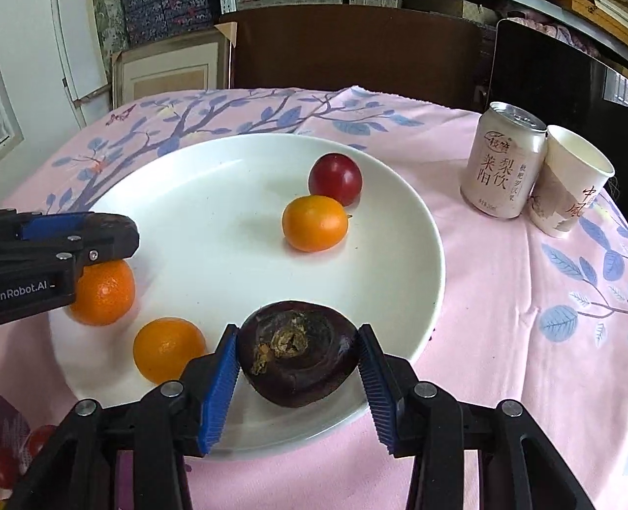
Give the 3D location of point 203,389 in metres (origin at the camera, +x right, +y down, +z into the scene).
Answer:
(-0.031, 0.038, 0.076)

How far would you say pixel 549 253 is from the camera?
0.197 meters

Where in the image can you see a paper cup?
(569, 185)

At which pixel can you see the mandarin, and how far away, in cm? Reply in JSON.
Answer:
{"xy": [104, 292], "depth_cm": 13.7}

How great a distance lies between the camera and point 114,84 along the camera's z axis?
0.994 m

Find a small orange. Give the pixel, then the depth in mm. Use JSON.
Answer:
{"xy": [314, 223], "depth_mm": 179}

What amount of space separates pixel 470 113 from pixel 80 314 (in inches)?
19.63

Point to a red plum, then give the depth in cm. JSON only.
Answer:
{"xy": [334, 178], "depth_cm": 20.5}

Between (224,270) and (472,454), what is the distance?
183 mm

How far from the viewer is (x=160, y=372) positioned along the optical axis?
11.6 centimetres

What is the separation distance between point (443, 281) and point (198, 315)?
0.138 metres

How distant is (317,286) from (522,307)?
0.141m

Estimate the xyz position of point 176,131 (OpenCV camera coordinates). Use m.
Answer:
(-0.182, -0.166, 0.352)

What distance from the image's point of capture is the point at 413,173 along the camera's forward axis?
0.270m

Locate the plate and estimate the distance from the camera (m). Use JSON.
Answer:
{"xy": [200, 195], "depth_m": 0.242}

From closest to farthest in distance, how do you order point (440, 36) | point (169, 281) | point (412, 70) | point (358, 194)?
point (169, 281) → point (358, 194) → point (440, 36) → point (412, 70)

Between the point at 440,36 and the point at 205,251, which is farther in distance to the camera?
the point at 440,36

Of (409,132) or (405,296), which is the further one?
(409,132)

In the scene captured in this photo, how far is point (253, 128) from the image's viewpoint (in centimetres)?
34.2

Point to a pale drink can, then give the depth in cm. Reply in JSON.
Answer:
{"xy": [502, 162], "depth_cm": 19.5}

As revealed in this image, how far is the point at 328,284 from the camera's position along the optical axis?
183 millimetres

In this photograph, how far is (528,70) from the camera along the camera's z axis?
0.578 metres

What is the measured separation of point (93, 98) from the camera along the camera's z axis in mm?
979
